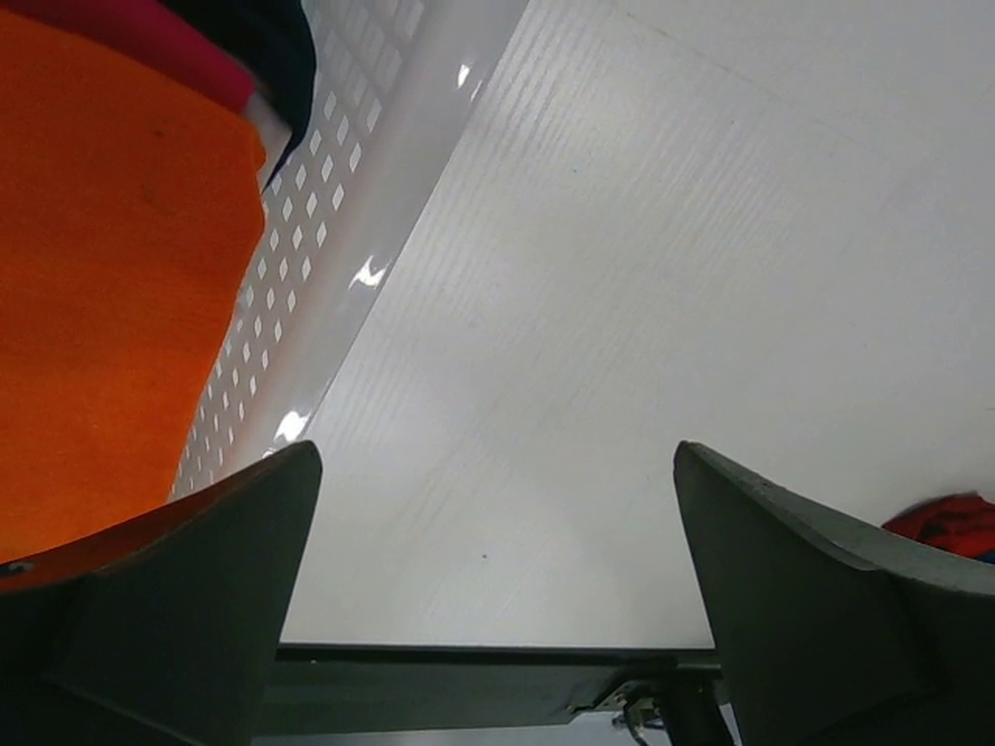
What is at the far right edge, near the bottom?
It is a piece of crumpled red fabric, only partly in view.
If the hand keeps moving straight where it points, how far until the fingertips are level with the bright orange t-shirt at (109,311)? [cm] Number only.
2.6
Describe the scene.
Two dark gripper fingers reach over a mostly bare white surface with a dark edge at the bottom. On the left is a white plastic basket with small diamond-shaped holes, with orange, red and dark fabric in it. A bit of red fabric also shows at the right edge.
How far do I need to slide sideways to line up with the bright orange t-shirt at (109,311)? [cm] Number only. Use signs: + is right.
-9.5
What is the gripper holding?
Nothing visible between its fingers
